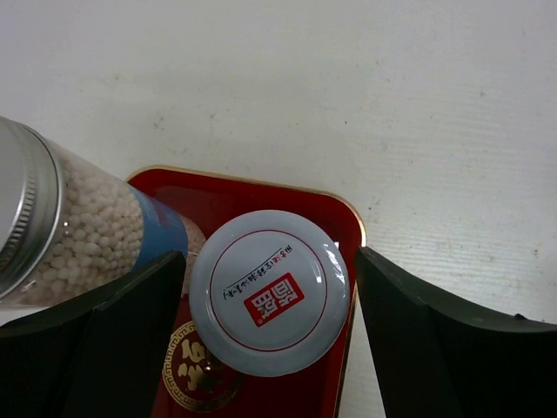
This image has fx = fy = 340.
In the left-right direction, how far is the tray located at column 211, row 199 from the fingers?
4.2 cm to the left
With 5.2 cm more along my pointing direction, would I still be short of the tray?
yes
